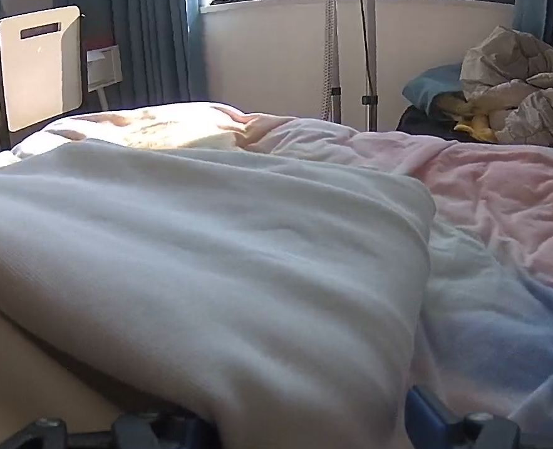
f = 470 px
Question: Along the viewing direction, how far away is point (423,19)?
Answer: Approx. 1.51 m

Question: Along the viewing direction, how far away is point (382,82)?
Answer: Approx. 1.62 m

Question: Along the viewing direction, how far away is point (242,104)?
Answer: Approx. 1.83 m

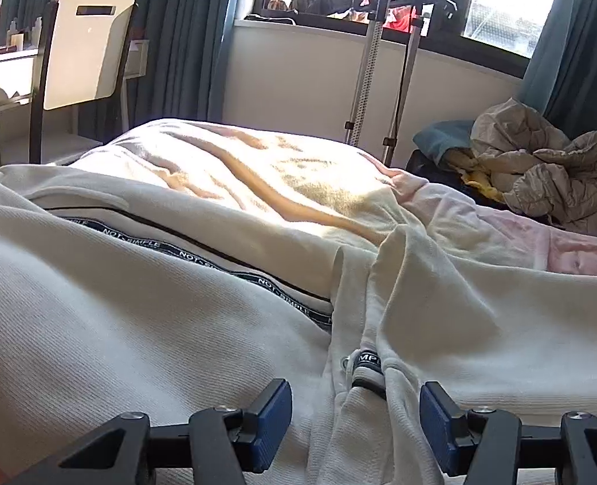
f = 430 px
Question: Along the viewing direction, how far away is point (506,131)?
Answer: Approx. 1.24 m

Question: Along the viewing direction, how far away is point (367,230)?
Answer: Approx. 0.39 m

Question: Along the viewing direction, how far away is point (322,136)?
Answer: Approx. 1.72 m

